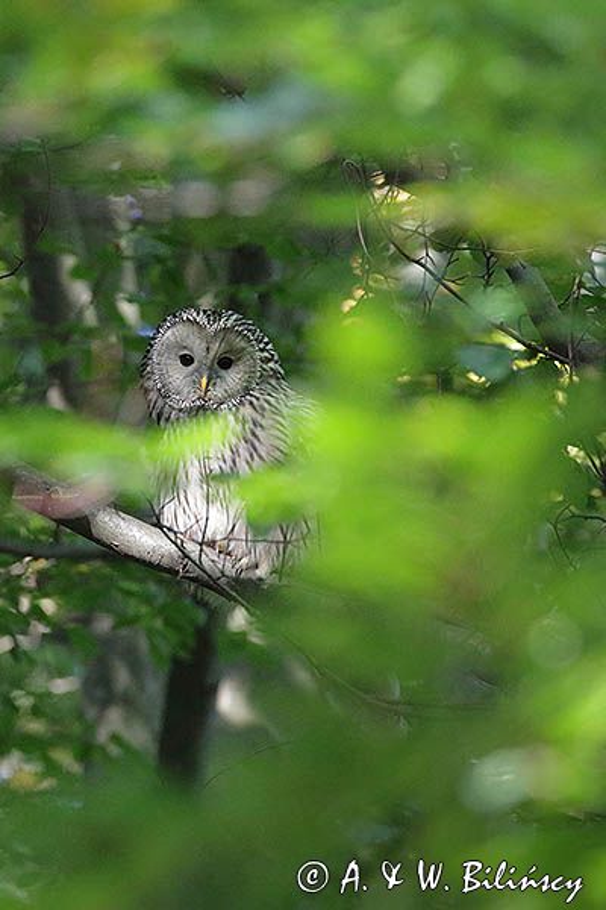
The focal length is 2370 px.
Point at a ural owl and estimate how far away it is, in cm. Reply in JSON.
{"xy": [247, 442], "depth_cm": 332.7}
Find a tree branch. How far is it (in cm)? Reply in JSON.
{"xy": [123, 534], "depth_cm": 274.7}
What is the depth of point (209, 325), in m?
3.565
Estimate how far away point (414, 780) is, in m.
1.693
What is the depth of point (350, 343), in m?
1.704
